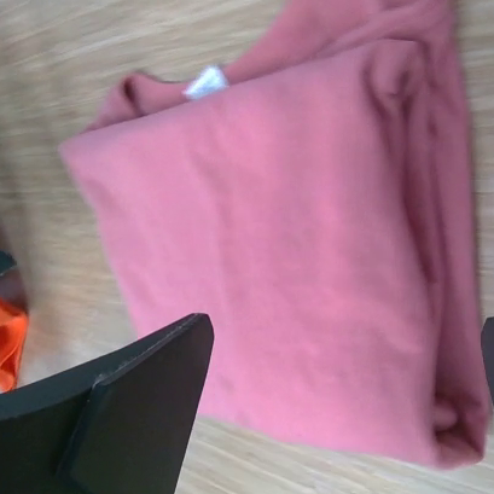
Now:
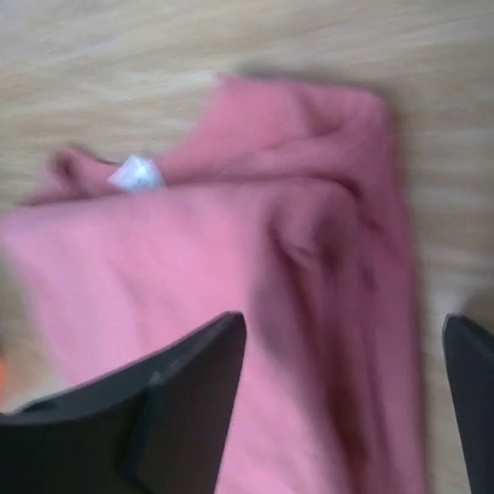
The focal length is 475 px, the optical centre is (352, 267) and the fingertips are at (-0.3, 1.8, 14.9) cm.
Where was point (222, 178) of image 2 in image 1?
[305, 61]
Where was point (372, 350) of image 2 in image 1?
[438, 189]
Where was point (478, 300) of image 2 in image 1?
out of view
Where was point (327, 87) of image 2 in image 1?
out of view
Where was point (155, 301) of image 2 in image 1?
[235, 181]
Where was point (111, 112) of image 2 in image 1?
[180, 35]
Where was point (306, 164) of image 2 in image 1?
[386, 33]
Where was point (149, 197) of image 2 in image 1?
[234, 86]
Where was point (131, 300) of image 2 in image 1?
[212, 186]
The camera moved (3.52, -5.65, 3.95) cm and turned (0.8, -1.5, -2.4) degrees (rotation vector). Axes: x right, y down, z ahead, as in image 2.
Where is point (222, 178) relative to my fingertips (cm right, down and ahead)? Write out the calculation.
In image 1: (305, 61)
Lens distortion: small
Corrected for the turn = (305, 61) rotated by (-0.8, 1.5, 2.4) degrees = (326, 68)
Parallax in y = 68 − 178 = -110 px
Pixels from centre = 68 − 267 = -199 px
Depth = (focal length × move down − pixels from centre × move ahead) ÷ parallax = (475 × (-5.65) − (-199) × 3.95) ÷ (-110) = (-2683.75 − (-786.05)) ÷ (-110) = -1897.7 ÷ (-110) = 17.3 cm
Right of the camera = (x − centre x) × depth ÷ focal length = (222 − 352) × 17.3 ÷ 475 = -4.7 cm
Down from the camera = (y − centre y) × depth ÷ focal length = (178 − 267) × 17.3 ÷ 475 = -3.2 cm
From the fingertips = (right, down, depth) − fingertips = (-4.7, -3.2, 17.3) − (-0.3, 1.8, 14.9) = (-4.4, -5.0, 2.4) cm
Would closing now pinch that exact spot? no
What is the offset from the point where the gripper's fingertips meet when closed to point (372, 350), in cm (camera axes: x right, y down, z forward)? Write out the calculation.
In image 1: (438, 189)
Lens distortion: small
Corrected for the turn = (438, 189) rotated by (-0.8, 1.5, 2.4) degrees = (454, 199)
Parallax in y = 199 − 350 = -151 px
Pixels from centre = 199 − 267 = -68 px
Depth = (focal length × move down − pixels from centre × move ahead) ÷ parallax = (475 × (-5.65) − (-68) × 3.95) ÷ (-151) = (-2683.75 − (-268.6)) ÷ (-151) = -2415.15 ÷ (-151) = 16.0 cm
Right of the camera = (x − centre x) × depth ÷ focal length = (372 − 352) × 16.0 ÷ 475 = 0.7 cm
Down from the camera = (y − centre y) × depth ÷ focal length = (350 − 267) × 16.0 ÷ 475 = 2.8 cm
From the fingertips = (right, down, depth) − fingertips = (0.7, 2.8, 16.0) − (-0.3, 1.8, 14.9) = (1.0, 1.0, 1.1) cm
Would closing now pinch that exact spot? maybe
